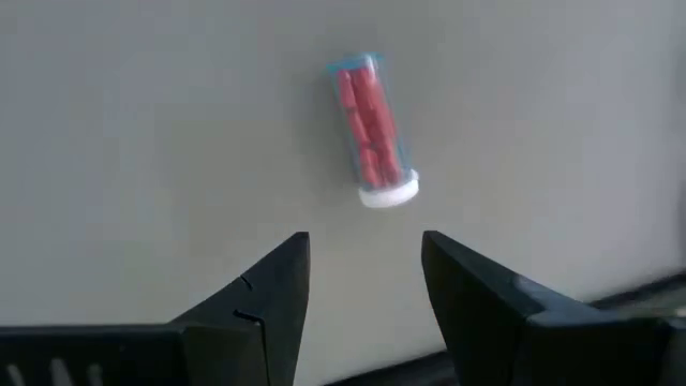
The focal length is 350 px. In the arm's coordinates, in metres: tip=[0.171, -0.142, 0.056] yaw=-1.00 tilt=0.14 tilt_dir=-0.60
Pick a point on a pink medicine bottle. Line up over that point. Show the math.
Pink medicine bottle: at (369, 127)
Going straight down, the gripper lands at: (342, 191)
Gap right in the image ≈ 0.009 m
Gap up in the image ≈ 0.032 m
Image right, in the arm's axes = (cos(yaw), sin(yaw)) = (cos(-1.00), sin(-1.00)) = (0.540, -0.841)
Image up, in the arm's axes = (-sin(yaw), cos(yaw)) = (0.841, 0.540)
Move = gap right × image right + gap up × image up = 0.009 × (0.540, -0.841) + 0.032 × (0.841, 0.540) = (0.032, 0.010) m
Goal = tip + move = (0.171, -0.142) + (0.032, 0.010) = (0.203, -0.132) m
Length of the move = √(0.032² + 0.010²) = 0.034 m
Lined up already (within 0.02 m)? 0.034 ≥ 0.02, so no
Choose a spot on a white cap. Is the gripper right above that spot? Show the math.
White cap: at (388, 193)
Going straight down, the gripper lands at: (342, 191)
Gap right in the image ≈ 0.016 m
Gap up in the image ≈ 0.005 m
Image right, in the arm's axes = (cos(yaw), sin(yaw)) = (cos(-1.00), sin(-1.00)) = (0.540, -0.841)
Image up, in the arm's axes = (-sin(yaw), cos(yaw)) = (0.841, 0.540)
Move = gap right × image right + gap up × image up = 0.016 × (0.540, -0.841) + 0.005 × (0.841, 0.540) = (0.013, -0.011) m
Goal = tip + move = (0.171, -0.142) + (0.013, -0.011) = (0.184, -0.153) m
Length of the move = √(0.013² + (-0.011)²) = 0.017 m
Lined up (within 0.02 m)? 0.017 < 0.02, so yes
